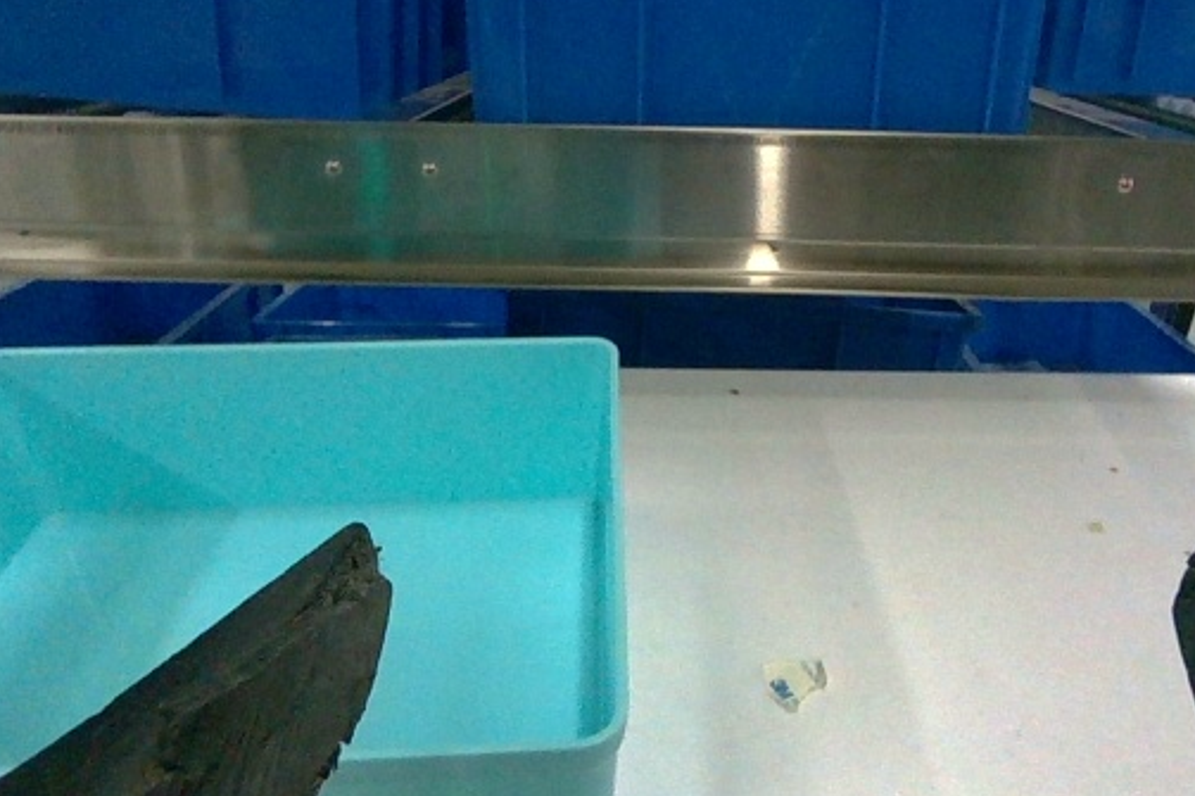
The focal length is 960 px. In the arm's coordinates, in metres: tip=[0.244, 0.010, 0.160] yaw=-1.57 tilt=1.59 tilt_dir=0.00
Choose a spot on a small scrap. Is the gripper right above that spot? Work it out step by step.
Small scrap: pixel (794, 685)
Going straight down, the gripper lands: below the image
Error right in the image ≈ 0.034 m
Error up in the image ≈ 0.216 m
Image right, in the arm's axes = (cos(yaw), sin(yaw)) = (cos(-1.57), sin(-1.57)) = (0.001, -1.000)
Image up, in the arm's axes = (-sin(yaw), cos(yaw)) = (1.000, 0.001)
Move = error right × image right + error up × image up = 0.034 × (0.001, -1.000) + 0.216 × (1.000, 0.001) = (0.216, -0.034) m
Target = tip + move = (0.244, 0.010) + (0.216, -0.034) = (0.460, -0.024) m
Length of the move = √(0.216² + (-0.034)²) = 0.219 m
Lined up (within 0.02 m)? 0.219 ≥ 0.02, so no
